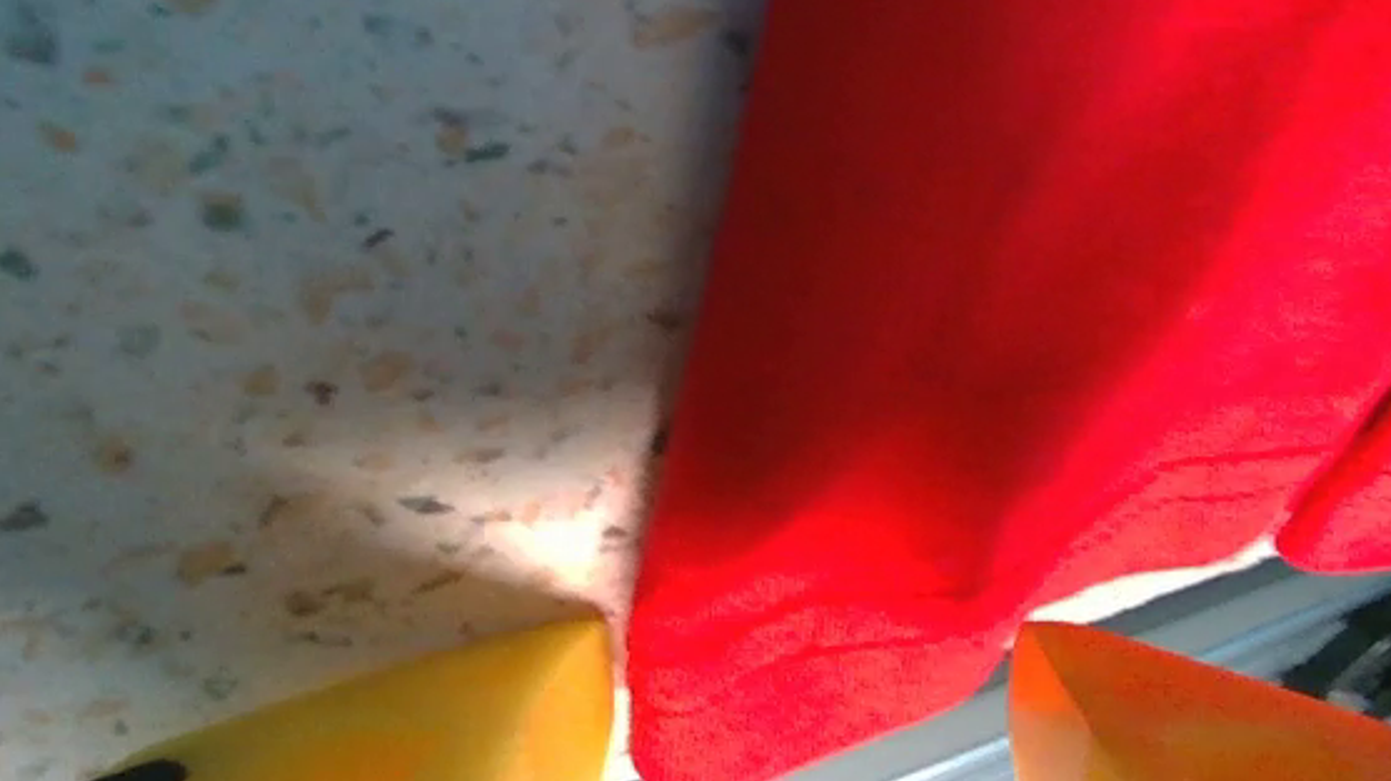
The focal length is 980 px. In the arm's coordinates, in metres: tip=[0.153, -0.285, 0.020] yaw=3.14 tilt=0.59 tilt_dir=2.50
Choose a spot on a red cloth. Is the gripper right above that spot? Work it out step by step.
Red cloth: at (1157, 230)
Going straight down, the gripper lands at: (794, 644)
Offset right in the picture ≈ 0.033 m
Offset up in the picture ≈ 0.040 m
Picture right, in the arm's axes = (cos(yaw), sin(yaw)) = (cos(3.14), sin(3.14)) = (-1.000, 0.002)
Picture up, in the arm's axes = (-sin(yaw), cos(yaw)) = (-0.002, -1.000)
Move = offset right · picture right + offset up · picture up = 0.033 · (-1.000, 0.002) + 0.040 · (-0.002, -1.000) = (-0.033, -0.040) m
Target = tip + move = (0.153, -0.285) + (-0.033, -0.040) = (0.120, -0.325) m
Length of the move = √((-0.033)² + (-0.040)²) = 0.052 m
Lined up (within 0.02 m)? 0.052 ≥ 0.02, so no
